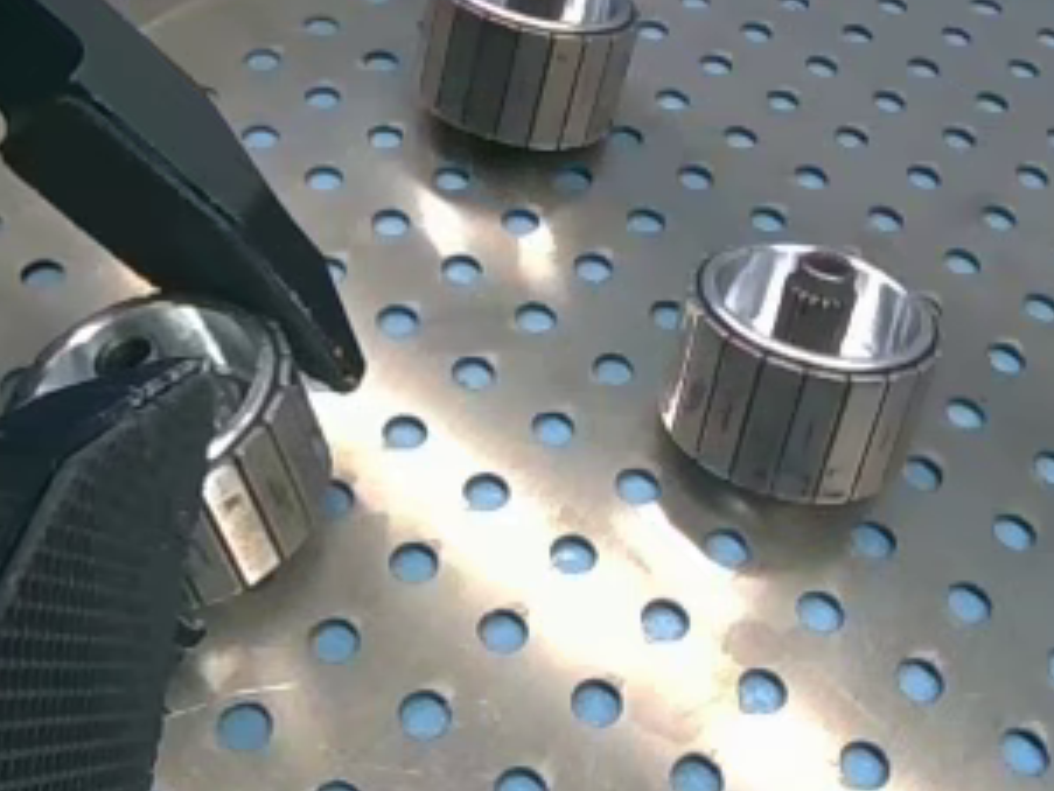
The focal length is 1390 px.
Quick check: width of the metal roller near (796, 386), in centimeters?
3.4
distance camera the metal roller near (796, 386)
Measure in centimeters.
18.8
